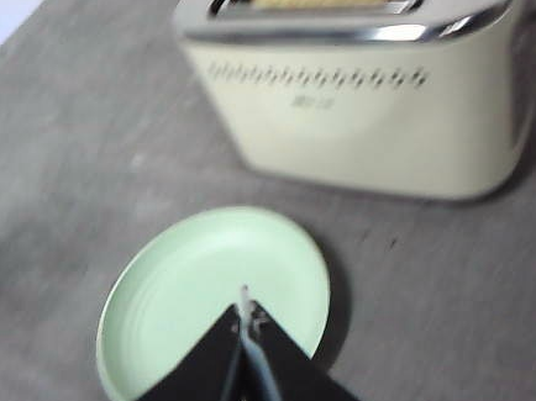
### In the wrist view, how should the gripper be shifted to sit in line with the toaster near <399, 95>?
10.1 cm right, then 1.1 cm up

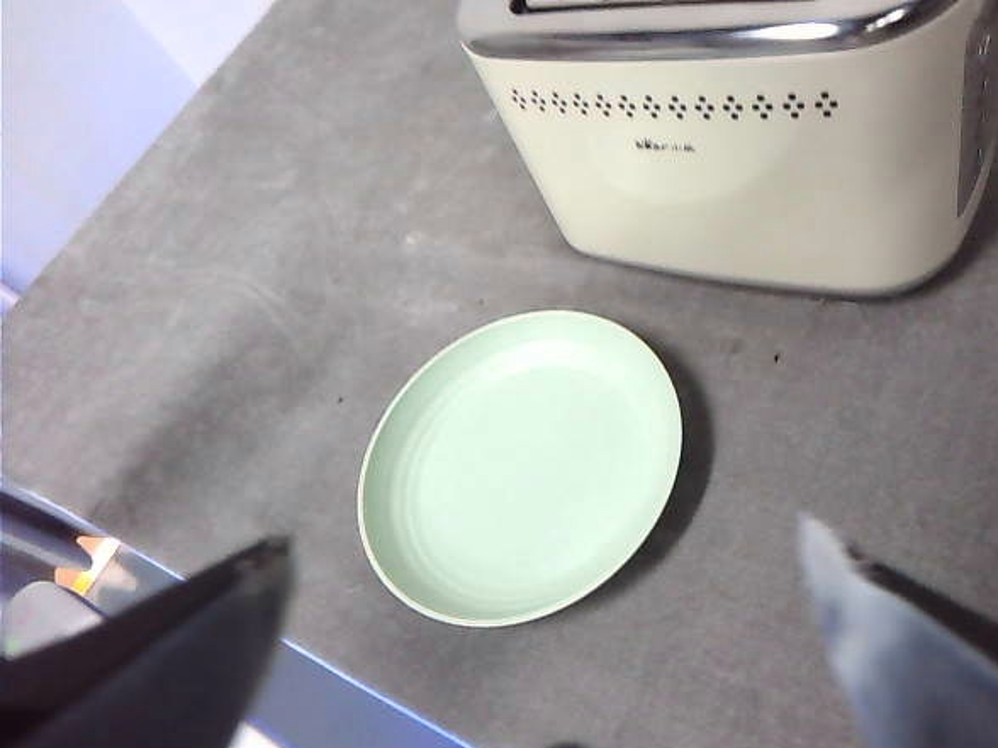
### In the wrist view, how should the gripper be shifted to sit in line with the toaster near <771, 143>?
9.6 cm right, then 5.7 cm up

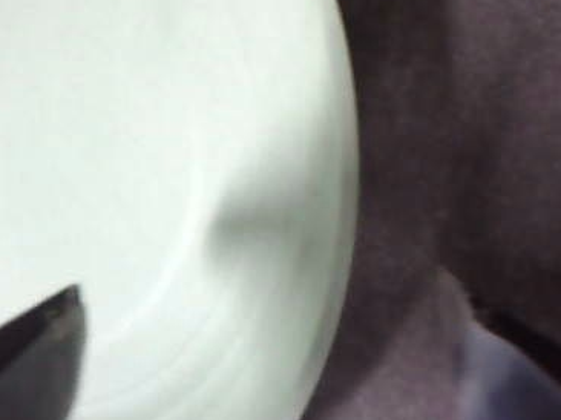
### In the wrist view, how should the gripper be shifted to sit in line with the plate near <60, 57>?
4.8 cm left, then 3.9 cm up

